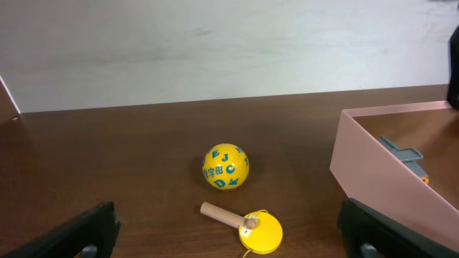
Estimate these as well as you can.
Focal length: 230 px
Does the disc near [262, 239] appear on the left or right relative to the tool tip?
right
How far across, left or right, is the wooden handle near [211, 211] from the jaws?
2.3 centimetres to the left
Measured only along the gripper's pointing direction, how far away from the fingertips is the disc near [262, 239]?
10.6 centimetres
How far forward of the tool tip is the yellow lettered ball near [225, 163], along the tool axis?
19.6 centimetres
